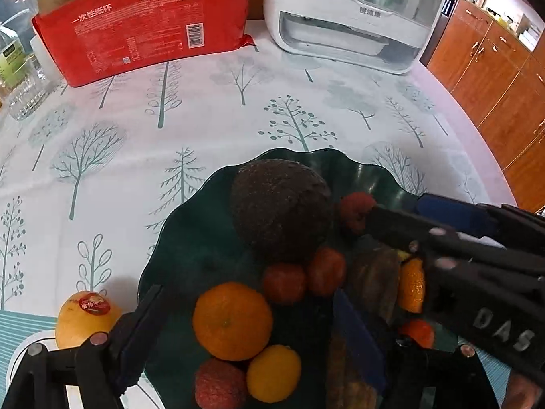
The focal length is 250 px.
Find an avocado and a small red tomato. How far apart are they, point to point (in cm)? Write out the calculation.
Avocado: pixel (280, 205), depth ≈ 13.0 cm
Small red tomato: pixel (284, 282), depth ≈ 13.9 cm
Gap in the image plane ≈ 4.4 cm
Depth gap = 13.9 − 13.0 = 0.9 cm
Straight-line distance = √(gap in the image plane² + depth gap²) = √(4.4² + 0.9²) = 4.5 cm
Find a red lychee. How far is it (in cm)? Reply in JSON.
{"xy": [356, 211], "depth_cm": 16.3}
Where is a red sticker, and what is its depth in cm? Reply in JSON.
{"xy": [94, 303], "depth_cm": 12.0}
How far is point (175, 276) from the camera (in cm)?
14.9
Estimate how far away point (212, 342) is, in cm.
12.0
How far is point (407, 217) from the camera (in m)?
0.098
